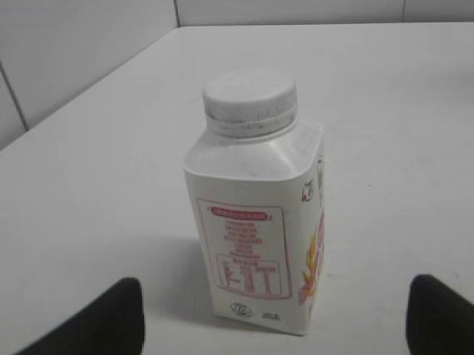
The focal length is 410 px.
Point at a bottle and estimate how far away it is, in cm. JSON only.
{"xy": [254, 166], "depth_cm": 17.0}
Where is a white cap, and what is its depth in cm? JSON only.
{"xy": [248, 103], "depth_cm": 16.4}
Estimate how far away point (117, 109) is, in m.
0.476
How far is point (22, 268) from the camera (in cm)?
26.7
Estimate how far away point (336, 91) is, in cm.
48.3
